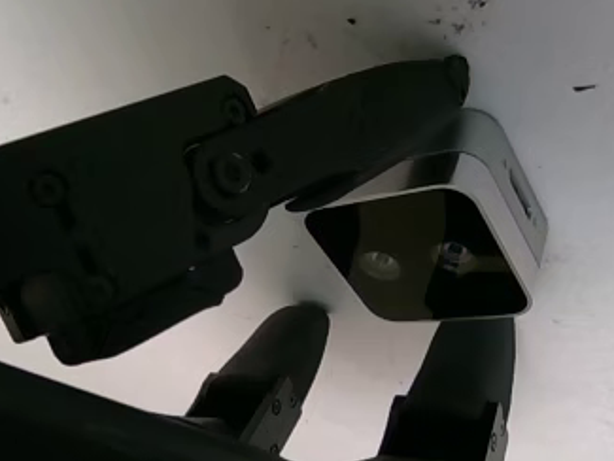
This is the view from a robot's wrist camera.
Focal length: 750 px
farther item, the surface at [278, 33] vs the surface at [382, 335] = The surface at [382, 335]
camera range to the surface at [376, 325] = 9.2 inches
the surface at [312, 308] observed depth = 8.9 inches
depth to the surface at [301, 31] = 6.3 inches
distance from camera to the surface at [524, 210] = 6.2 inches
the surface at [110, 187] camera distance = 3.4 inches
